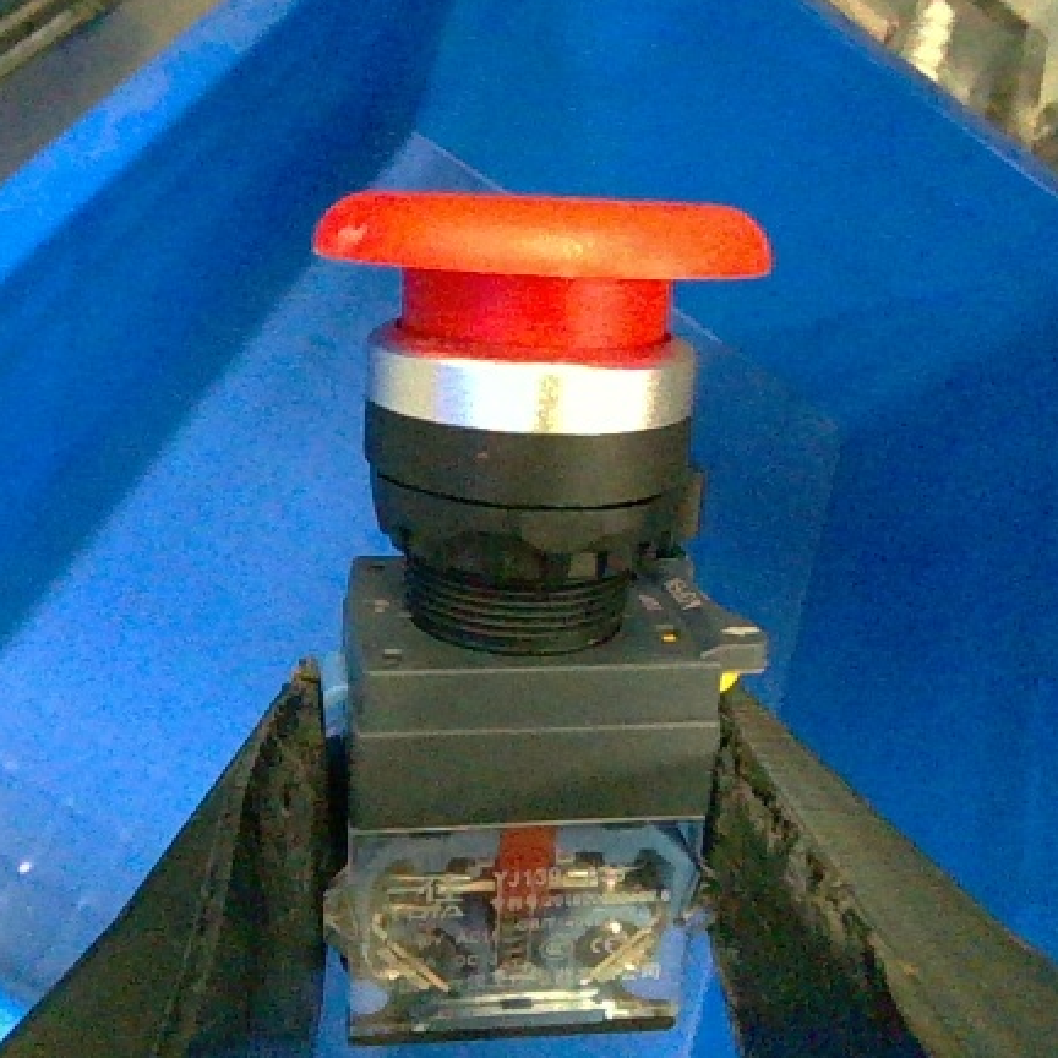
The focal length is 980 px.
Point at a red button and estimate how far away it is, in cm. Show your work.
Location: (537, 255)
Edges: (538, 350), (544, 199)
Size in pixels = sqrt((544 - 538)**2 + (350 - 199)**2) = 151 px
Real size ~ 1.2 cm
Depth = focal length * real size / size in pixels = 980 * 1.2 / 151 = 7.8 cm
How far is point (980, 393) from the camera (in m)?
0.46
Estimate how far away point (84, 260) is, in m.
0.24
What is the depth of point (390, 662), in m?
0.08
